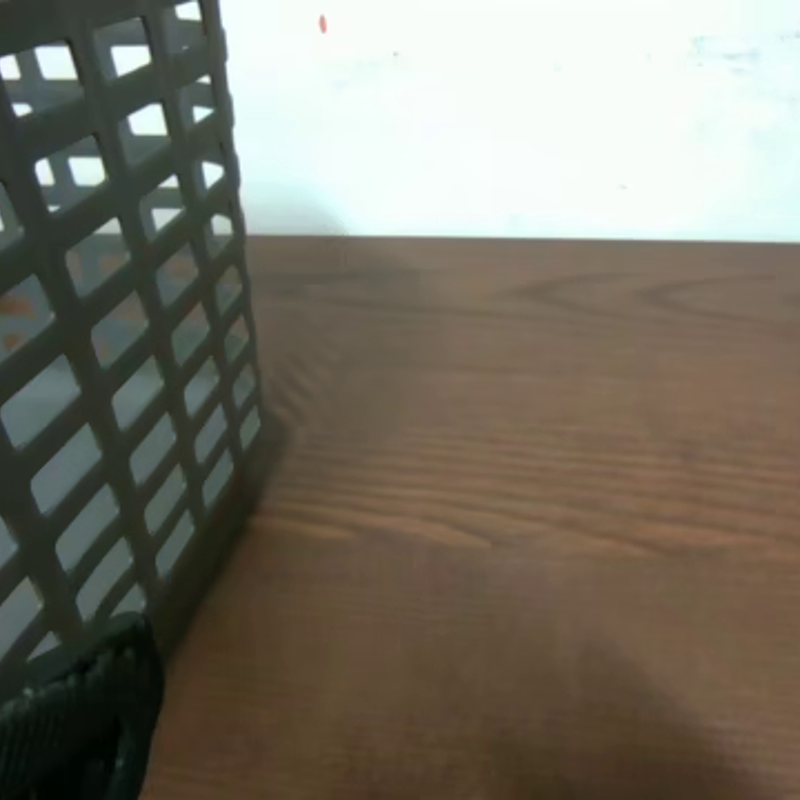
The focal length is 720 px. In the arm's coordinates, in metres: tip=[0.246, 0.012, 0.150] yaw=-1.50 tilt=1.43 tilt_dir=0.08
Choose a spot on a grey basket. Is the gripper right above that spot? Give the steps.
Grey basket: at (18, 370)
Going straight down, the gripper lands: below the picture
Offset right in the picture ≈ -0.107 m
Offset up in the picture ≈ 0.077 m
Picture right, in the arm's axes = (cos(yaw), sin(yaw)) = (cos(-1.50), sin(-1.50)) = (0.071, -0.997)
Picture up, in the arm's axes = (-sin(yaw), cos(yaw)) = (0.997, 0.071)
Move = offset right × picture right + offset up × picture up = -0.107 × (0.071, -0.997) + 0.077 × (0.997, 0.071) = (0.069, 0.112) m
Goal = tip + move = (0.246, 0.012) + (0.069, 0.112) = (0.315, 0.124) m
Distance to move = √(0.069² + 0.112²) = 0.132 m
Lined up (within 0.02 m)? 0.132 ≥ 0.02, so no
